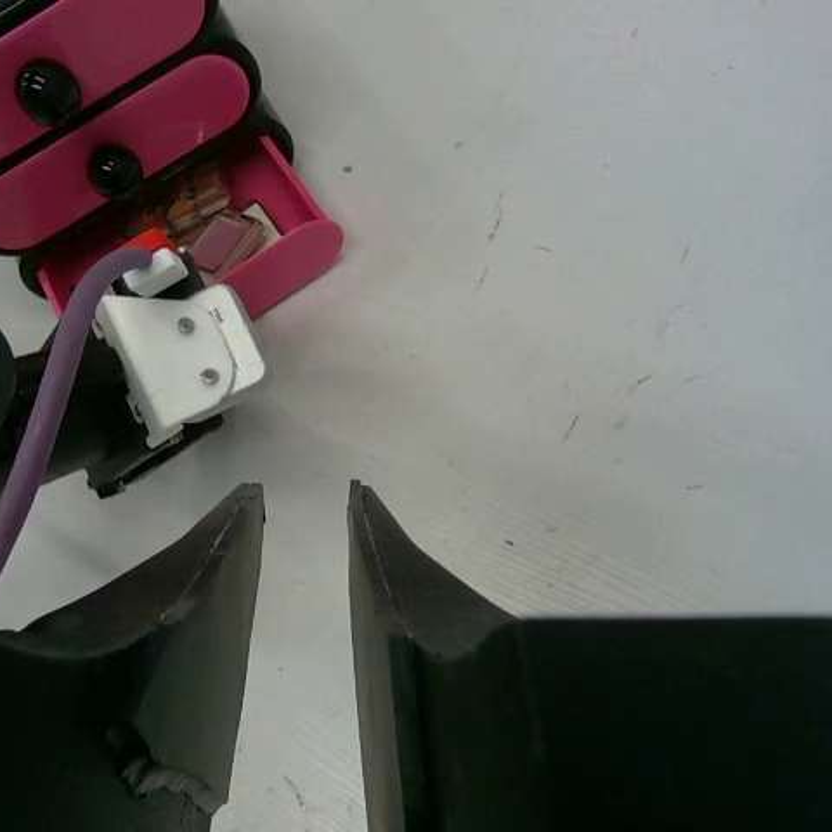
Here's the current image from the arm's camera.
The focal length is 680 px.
### which way to nudge the arm for the drawer at (188,108), left or right
[A] right [B] left
B

### In which lateral direction, left or right, does the round black knob at (49,94) sit relative to the gripper?
[A] right [B] left
B

### how far forward along the gripper's axis is the drawer at (188,108) relative to the finger tips
[A] 0.16 metres [B] 0.29 metres [C] 0.53 metres [D] 0.09 metres
B

### If we only count the gripper's forward direction, how far is the round black knob at (49,94) from the fingertips?
[A] 0.24 metres [B] 0.39 metres
A

